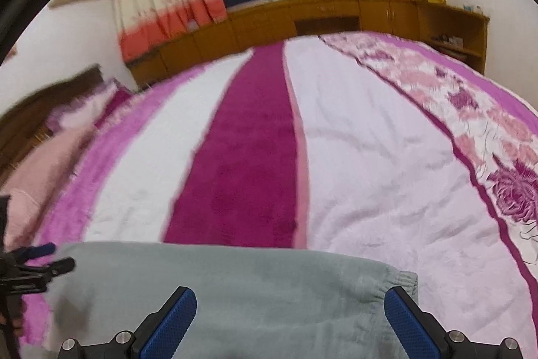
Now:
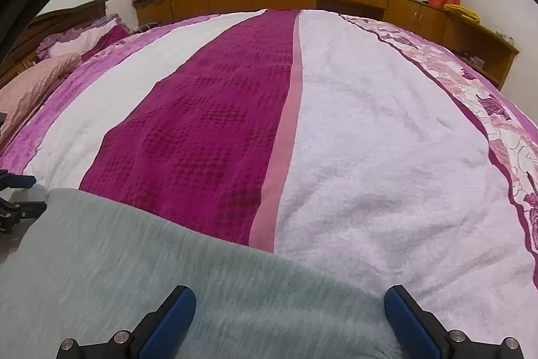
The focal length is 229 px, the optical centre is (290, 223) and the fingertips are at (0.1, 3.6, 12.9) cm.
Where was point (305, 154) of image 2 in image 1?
[317, 194]
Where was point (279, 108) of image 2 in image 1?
[294, 163]
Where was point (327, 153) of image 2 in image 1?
[331, 190]
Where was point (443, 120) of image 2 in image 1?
[412, 138]
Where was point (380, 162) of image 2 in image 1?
[364, 188]
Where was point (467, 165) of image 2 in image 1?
[431, 169]
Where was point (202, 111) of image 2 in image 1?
[243, 175]
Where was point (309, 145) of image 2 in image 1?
[319, 188]
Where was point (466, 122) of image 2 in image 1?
[433, 130]
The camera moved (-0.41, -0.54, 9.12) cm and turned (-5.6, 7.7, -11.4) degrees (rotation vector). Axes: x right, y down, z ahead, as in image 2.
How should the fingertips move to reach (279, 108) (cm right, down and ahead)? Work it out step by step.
Match in image 1: (294, 163)
Lens distortion: too large to triangulate
Depth ~ 16.6 cm
Right of the camera ~ -0.9 cm
Down from the camera ~ -9.2 cm
Offset = (right, down, depth) - fingertips = (-0.9, -9.2, 16.6) - (0.1, 3.6, 12.9) = (-1.0, -12.8, 3.7) cm
If I closed now, would that point be between the fingertips? no
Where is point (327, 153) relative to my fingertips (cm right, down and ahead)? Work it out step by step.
Match in image 1: (331, 190)
Lens distortion: too large to triangulate
Depth ~ 13.7 cm
Right of the camera = (x - centre x) * depth / focal length = (327 - 290) * 13.7 / 229 = 2.2 cm
Down from the camera = (y - centre y) * depth / focal length = (153 - 223) * 13.7 / 229 = -4.2 cm
Offset = (right, down, depth) - fingertips = (2.2, -4.2, 13.7) - (0.1, 3.6, 12.9) = (2.1, -7.8, 0.8) cm
If I closed now, would that point be between the fingertips? no
